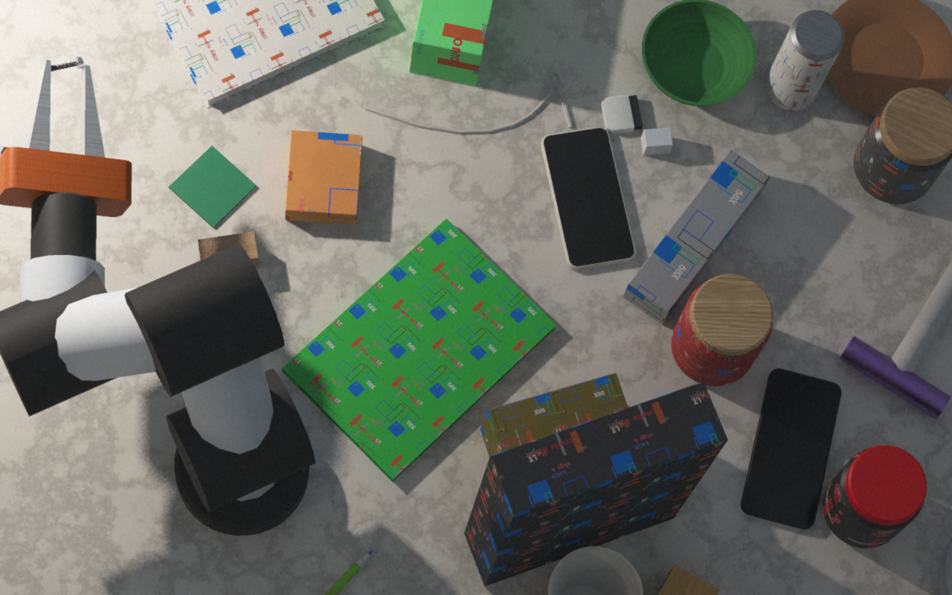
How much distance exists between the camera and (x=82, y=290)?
208.4 cm

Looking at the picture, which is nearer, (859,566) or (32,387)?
(32,387)

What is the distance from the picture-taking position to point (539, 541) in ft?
6.964

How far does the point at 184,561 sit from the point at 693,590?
47.5 centimetres

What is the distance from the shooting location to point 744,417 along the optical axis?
2.312 meters

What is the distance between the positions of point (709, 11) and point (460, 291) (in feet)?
1.288

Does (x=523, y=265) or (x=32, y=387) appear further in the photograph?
(x=523, y=265)

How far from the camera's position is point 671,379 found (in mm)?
2319

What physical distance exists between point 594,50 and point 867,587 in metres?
0.604

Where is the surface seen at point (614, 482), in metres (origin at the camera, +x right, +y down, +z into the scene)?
(0.116, 0.154, 1.990)

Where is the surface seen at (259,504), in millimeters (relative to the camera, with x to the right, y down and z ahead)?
(-201, 192, 2212)

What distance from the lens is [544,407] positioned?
222.6 centimetres

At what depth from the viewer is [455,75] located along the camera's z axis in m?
2.385

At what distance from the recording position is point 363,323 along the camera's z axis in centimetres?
230.1

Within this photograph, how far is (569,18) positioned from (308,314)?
41.4 centimetres

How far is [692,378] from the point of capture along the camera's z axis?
7.585 feet
